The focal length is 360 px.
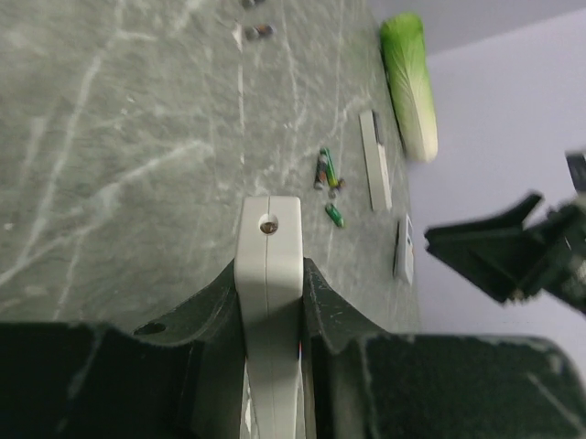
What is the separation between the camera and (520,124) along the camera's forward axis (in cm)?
74.7

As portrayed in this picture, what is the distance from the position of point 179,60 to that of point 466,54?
79.5cm

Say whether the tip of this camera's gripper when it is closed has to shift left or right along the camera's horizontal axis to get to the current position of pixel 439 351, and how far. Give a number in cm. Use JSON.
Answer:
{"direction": "right", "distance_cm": 2.0}

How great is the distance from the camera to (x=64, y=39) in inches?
6.83

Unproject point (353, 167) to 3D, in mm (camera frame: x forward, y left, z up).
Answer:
(508, -88, 77)

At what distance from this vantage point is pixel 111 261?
183mm

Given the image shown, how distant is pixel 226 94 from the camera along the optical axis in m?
0.278

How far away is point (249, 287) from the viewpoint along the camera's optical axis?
101mm

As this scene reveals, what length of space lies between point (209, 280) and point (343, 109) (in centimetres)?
34.9

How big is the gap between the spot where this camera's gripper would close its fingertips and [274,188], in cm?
18.1

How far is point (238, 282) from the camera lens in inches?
3.94

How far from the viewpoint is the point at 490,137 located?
2.540 ft

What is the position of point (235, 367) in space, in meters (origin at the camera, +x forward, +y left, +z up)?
(0.106, 0.017, -0.043)

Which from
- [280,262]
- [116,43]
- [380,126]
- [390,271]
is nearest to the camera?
[280,262]

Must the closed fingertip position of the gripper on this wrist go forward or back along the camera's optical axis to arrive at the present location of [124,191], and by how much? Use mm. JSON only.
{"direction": "forward", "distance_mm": 45}

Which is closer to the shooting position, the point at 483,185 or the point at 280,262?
the point at 280,262

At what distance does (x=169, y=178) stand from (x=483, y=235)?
0.263 metres

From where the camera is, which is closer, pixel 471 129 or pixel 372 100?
pixel 372 100

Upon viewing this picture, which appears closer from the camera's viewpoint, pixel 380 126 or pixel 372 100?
pixel 380 126

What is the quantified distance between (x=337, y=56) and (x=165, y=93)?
0.345 meters

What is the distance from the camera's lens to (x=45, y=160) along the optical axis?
0.527ft

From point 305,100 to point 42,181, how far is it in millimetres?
293

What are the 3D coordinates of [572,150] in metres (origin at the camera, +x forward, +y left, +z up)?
(0.699, -0.554, 0.141)

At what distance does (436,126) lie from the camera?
75.9 cm

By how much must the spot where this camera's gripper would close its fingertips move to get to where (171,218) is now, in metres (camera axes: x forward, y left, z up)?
(0.070, 0.068, 0.020)

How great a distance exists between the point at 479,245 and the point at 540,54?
0.668 metres

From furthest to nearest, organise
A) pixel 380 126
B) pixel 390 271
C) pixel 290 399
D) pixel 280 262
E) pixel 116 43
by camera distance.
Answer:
pixel 390 271 → pixel 380 126 → pixel 116 43 → pixel 290 399 → pixel 280 262
